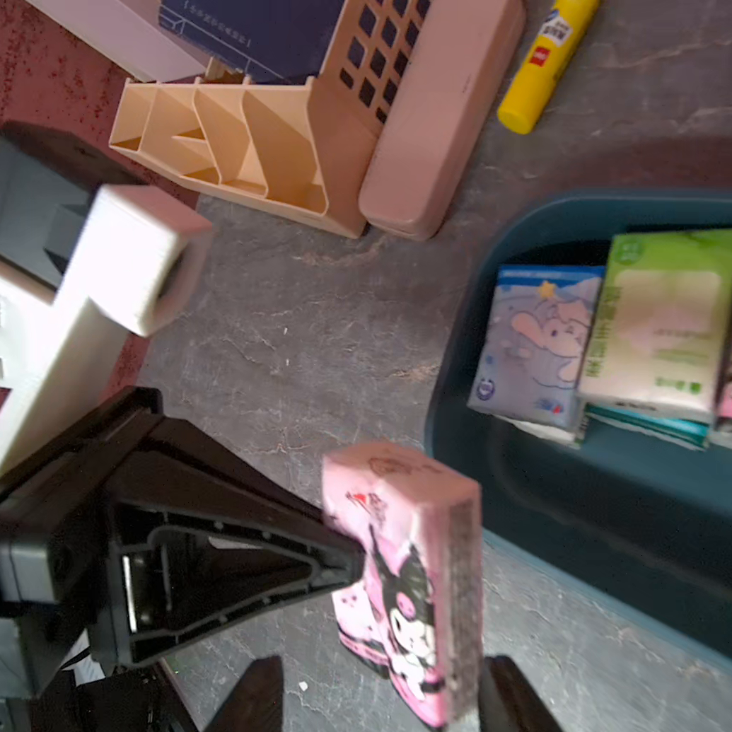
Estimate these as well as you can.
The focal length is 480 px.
- Suppose a leash fixed at the camera lets a toy go as far as the blue pocket tissue pack seen at 544,295 at most. Could the toy get to the pink pack seen at 407,617?
= yes
- If you traced a finger across the picture starting from its left side, would it hit the blue pocket tissue pack seen at 544,295 after the pink pack seen at 407,617?
= yes
- Sweeping your eyes across the image from right to left, which do you reach first, the pink pack seen at 407,617 or the blue pocket tissue pack seen at 544,295?
= the blue pocket tissue pack
- First claim: the blue pocket tissue pack seen at 544,295 is not nearer the camera than the pink pack seen at 407,617. Second claim: the pink pack seen at 407,617 is not nearer the camera than the blue pocket tissue pack seen at 544,295. Which is mistaken, the first claim or the second claim?
= the second claim
